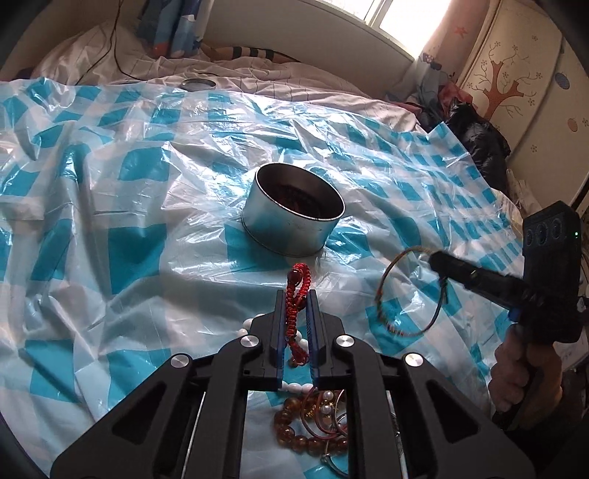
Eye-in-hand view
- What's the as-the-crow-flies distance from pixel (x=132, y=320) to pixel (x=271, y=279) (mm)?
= 116
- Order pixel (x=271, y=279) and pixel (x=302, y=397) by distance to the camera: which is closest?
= pixel (x=302, y=397)
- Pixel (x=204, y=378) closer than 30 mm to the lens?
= no
